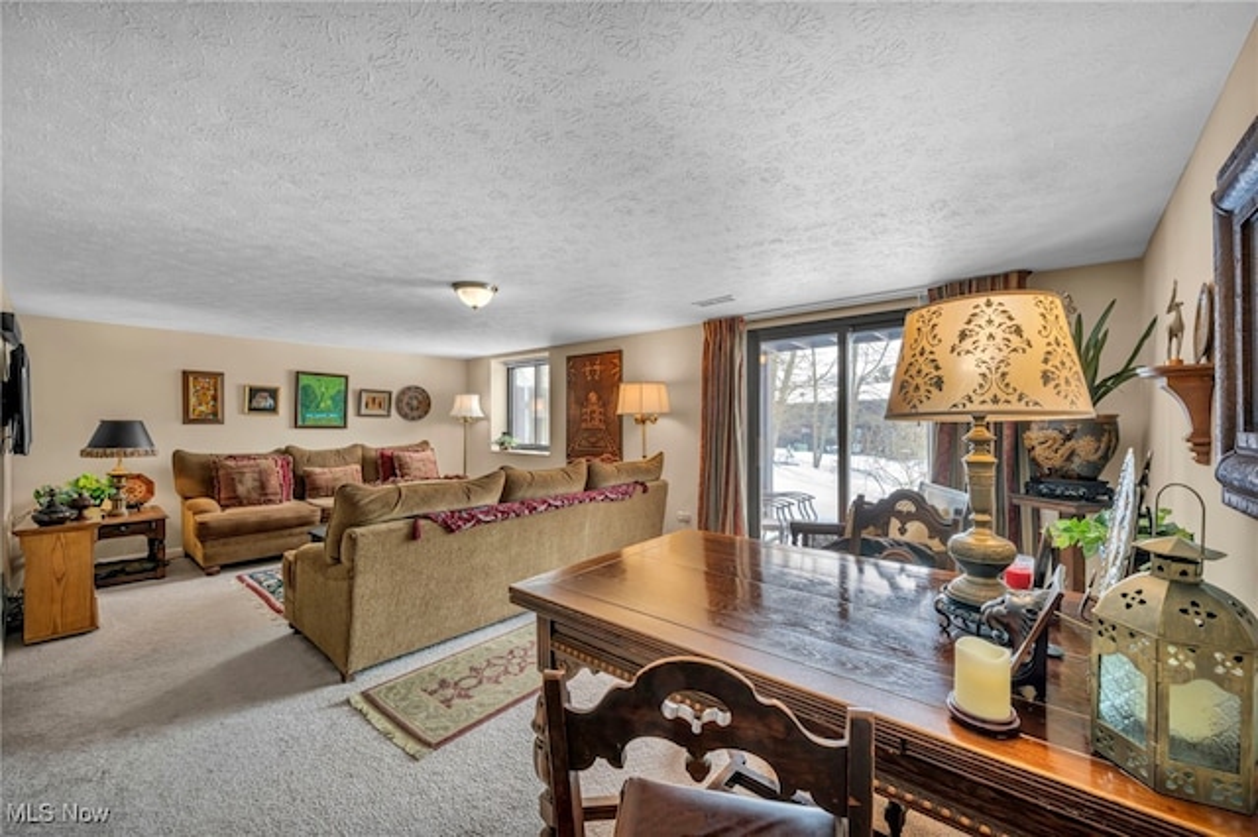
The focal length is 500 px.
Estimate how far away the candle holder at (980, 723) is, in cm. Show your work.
Edges: (947, 708), (1020, 727)
Actual size ~ 11.9 cm
Size in the image = sqrt((1020 - 947)**2 + (727 - 708)**2) = 75 px
Distance from the camera = focal length * actual size / size in the image = 500 * 11.9 / 75 = 79.3 cm
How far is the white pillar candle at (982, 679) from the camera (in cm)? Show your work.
Edges: (982, 638), (982, 720)
Actual size ~ 13.2 cm
Size in the image = 720 - 638 = 82 px
Distance from the camera = focal length * actual size / size in the image = 500 * 13.2 / 82 = 80.5 cm
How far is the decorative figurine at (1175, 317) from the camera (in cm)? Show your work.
Edges: (1175, 280), (1175, 365)
Actual size ~ 31.1 cm
Size in the image = 365 - 280 = 85 px
Distance from the camera = focal length * actual size / size in the image = 500 * 31.1 / 85 = 182.9 cm
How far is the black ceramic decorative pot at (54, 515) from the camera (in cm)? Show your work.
Edges: (31, 516), (77, 511)
Actual size ~ 27.2 cm
Size in the image = sqrt((77 - 31)**2 + (516 - 511)**2) = 46 px
Distance from the camera = focal length * actual size / size in the image = 500 * 27.2 / 46 = 295.7 cm
